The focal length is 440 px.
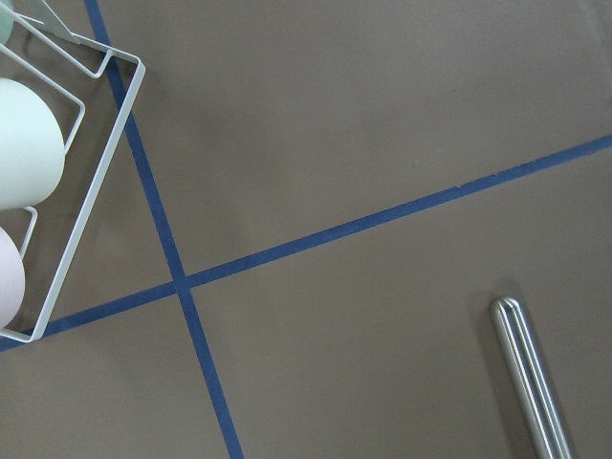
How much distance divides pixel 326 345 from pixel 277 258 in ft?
0.254

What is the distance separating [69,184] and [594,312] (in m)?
0.429

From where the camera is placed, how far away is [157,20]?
35.4 centimetres

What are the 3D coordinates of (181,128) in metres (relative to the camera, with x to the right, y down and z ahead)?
(-0.098, -0.081, 0.349)

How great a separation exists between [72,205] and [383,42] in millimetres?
279

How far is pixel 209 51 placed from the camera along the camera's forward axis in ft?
1.166

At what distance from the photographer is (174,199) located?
0.345 metres

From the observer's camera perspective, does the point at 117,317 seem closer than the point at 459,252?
Yes

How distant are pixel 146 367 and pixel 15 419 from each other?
0.332 feet

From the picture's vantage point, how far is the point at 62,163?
25.6cm

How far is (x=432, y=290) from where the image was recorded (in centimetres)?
35.4

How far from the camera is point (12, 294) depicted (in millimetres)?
244

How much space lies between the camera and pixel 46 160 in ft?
0.807

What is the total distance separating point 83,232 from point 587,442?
42.9cm

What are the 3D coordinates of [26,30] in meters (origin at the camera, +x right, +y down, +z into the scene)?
(-0.219, -0.158, 0.346)

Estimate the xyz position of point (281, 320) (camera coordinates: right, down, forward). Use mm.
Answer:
(-19, 69, 344)

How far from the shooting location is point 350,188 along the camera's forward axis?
35.5 cm

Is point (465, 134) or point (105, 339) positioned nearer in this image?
point (105, 339)

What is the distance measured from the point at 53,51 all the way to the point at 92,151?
0.283ft

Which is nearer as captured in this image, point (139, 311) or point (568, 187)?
point (139, 311)

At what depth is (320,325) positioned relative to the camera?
34.6 centimetres
